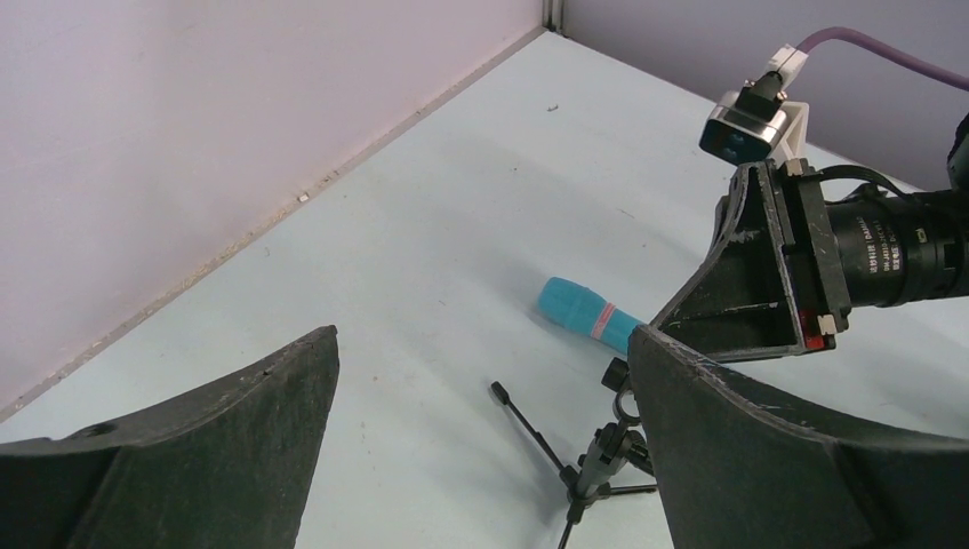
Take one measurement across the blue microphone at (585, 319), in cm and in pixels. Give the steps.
Physical size ≈ 4.1 cm
Edges: (579, 333), (598, 295)
Size in the image = √((598 - 579)² + (333 - 295)²) = 42 px
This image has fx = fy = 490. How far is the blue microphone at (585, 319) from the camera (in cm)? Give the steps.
Depth = focal length · physical size / size in the image = 490 · 4.1 / 42 = 47.8 cm
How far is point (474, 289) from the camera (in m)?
0.54
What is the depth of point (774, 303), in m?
0.25
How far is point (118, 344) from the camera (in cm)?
52.4
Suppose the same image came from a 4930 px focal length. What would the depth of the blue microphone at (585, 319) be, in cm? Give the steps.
Depth = focal length · physical size / size in the image = 4930 · 4.1 / 42 = 481.3 cm
